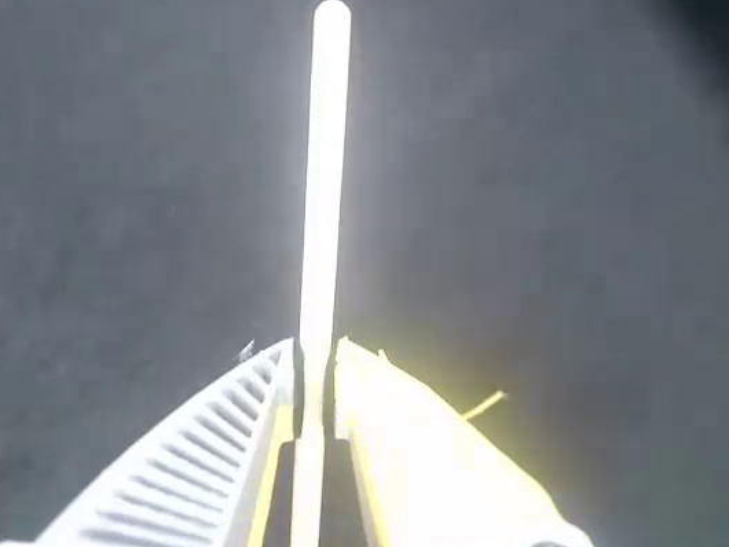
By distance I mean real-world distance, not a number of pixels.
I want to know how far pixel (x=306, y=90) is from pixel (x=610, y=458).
Approx. 20.9 cm
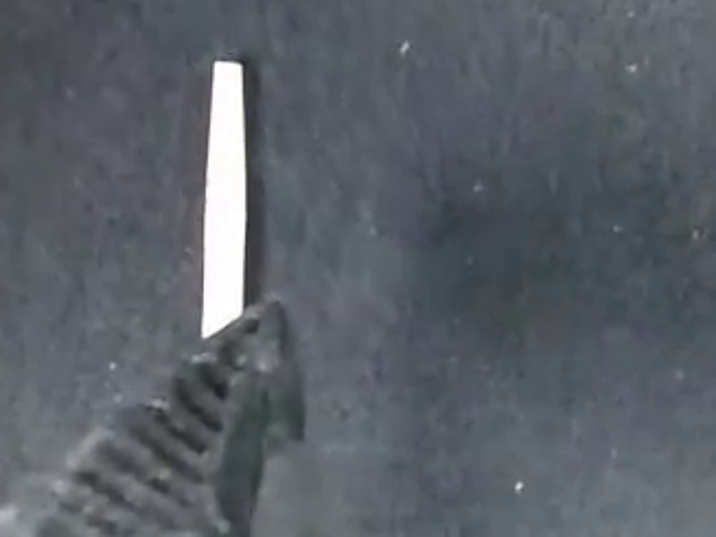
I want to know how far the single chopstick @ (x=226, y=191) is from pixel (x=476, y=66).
Approx. 4.5 cm
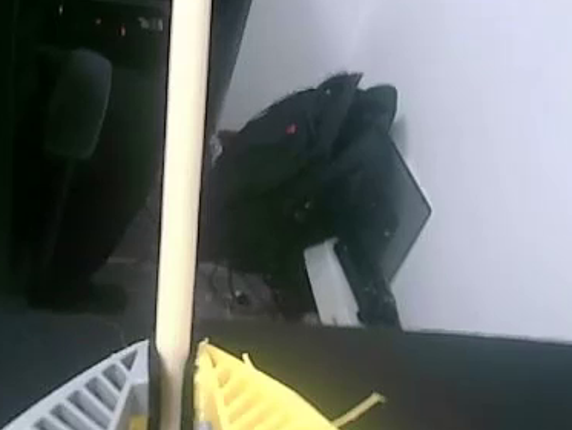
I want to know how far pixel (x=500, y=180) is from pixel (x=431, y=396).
Approx. 54.8 cm
